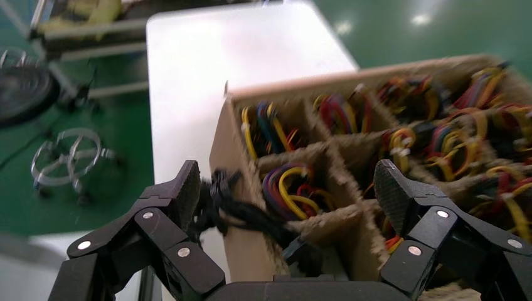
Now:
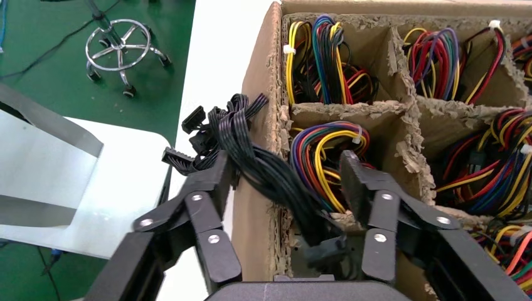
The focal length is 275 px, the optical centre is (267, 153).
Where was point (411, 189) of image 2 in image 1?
[347, 193]
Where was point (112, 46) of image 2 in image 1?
[61, 158]
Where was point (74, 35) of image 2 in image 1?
[16, 156]
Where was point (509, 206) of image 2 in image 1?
hidden
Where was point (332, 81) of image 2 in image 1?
[276, 139]
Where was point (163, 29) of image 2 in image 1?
[109, 133]
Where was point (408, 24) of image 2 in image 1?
[313, 95]
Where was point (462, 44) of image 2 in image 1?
[348, 100]
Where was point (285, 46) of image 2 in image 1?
[242, 124]
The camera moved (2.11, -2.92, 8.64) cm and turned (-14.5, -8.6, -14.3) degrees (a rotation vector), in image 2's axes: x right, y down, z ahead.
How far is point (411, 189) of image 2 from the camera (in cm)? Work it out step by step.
Match in image 1: (347, 193)
Lens distortion: small
Without the rotation = (347, 193) rotated by (14.5, 8.6, 14.3) degrees = (388, 149)
Parallax in y = 149 - 189 = -40 px
Pixels from centre = 149 - 153 = -4 px
Depth = (focal length * move down - pixels from centre * move ahead) / parallax = (275 * (-2.92) - (-4) * 8.64) / (-40) = (-803 - (-34.56)) / (-40) = -768.44 / (-40) = 19.2 cm
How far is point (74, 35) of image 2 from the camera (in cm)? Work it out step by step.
Match in image 1: (16, 156)
Lens distortion: small
Without the rotation = (16, 156) rotated by (14.5, 8.6, 14.3) degrees = (86, 35)
Parallax in x = 86 - 74 = 12 px
Pixels from centre = 86 - 267 = -181 px
Depth = (focal length * move right - pixels from centre * move ahead) / parallax = (275 * 2.11 - (-181) * 8.64) / 12 = (580.25 - (-1563.84)) / 12 = 2144.09 / 12 = 178.7 cm
